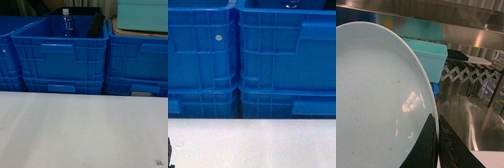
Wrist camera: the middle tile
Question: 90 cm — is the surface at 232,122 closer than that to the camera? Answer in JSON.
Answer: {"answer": true}

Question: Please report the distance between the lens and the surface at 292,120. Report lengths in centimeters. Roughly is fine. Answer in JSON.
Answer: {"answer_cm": 52}

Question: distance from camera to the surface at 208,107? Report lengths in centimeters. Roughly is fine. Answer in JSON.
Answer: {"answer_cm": 53}

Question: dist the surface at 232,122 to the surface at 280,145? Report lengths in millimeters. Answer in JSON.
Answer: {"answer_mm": 107}

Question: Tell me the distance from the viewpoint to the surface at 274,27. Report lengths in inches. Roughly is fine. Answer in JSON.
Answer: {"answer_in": 17}

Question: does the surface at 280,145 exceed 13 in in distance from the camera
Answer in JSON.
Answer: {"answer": true}

